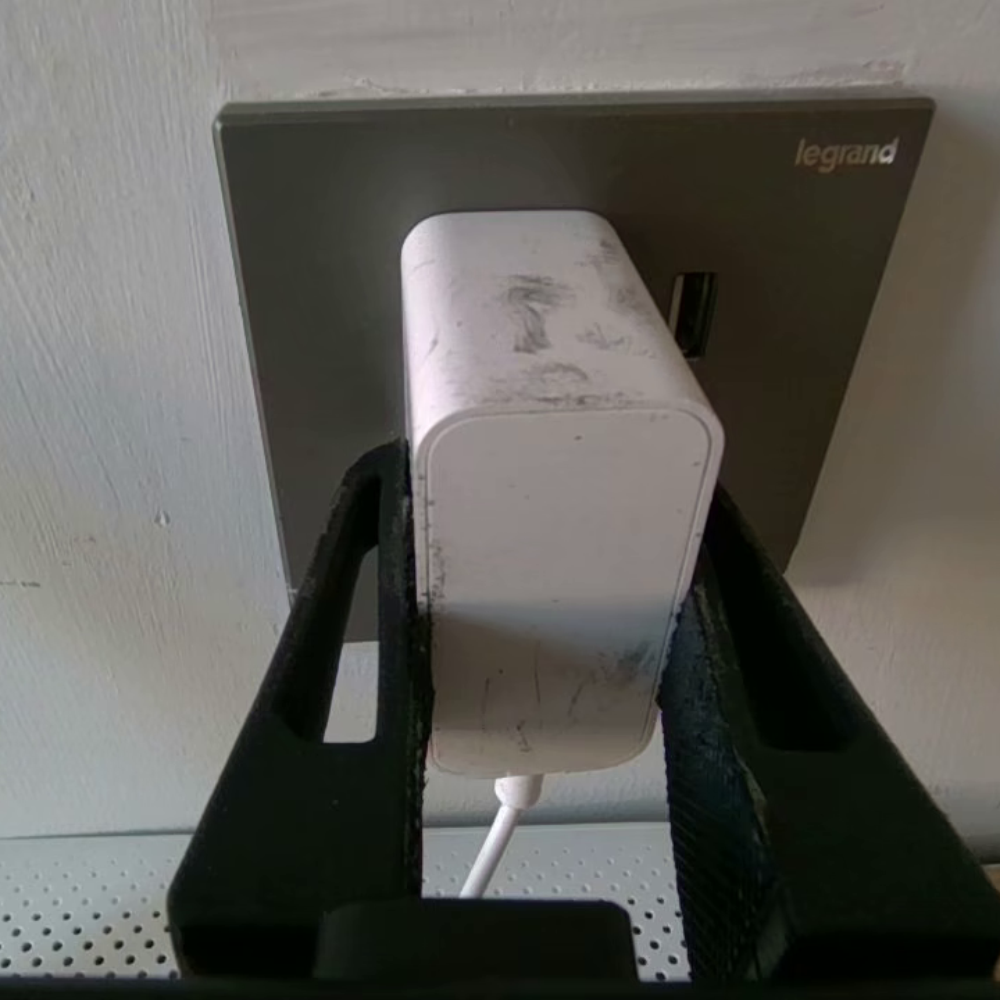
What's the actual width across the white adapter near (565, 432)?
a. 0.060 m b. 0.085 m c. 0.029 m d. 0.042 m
c
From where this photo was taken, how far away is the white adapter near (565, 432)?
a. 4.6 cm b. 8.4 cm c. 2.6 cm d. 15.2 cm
b
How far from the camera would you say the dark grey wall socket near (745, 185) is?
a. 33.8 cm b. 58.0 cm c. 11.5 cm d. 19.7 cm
c
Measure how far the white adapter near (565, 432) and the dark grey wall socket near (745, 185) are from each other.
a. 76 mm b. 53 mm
b
